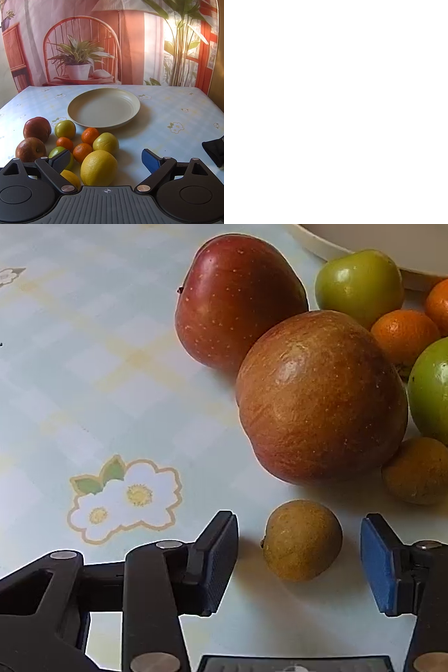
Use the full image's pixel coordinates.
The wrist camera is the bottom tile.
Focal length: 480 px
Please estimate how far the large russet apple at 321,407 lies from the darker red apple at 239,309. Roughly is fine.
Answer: about 6 centimeters
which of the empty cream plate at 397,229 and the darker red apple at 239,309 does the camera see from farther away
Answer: the empty cream plate
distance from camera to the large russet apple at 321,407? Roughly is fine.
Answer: about 14 centimeters
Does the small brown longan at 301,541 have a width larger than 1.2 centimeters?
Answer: yes
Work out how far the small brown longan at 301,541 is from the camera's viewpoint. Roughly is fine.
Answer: about 14 centimeters
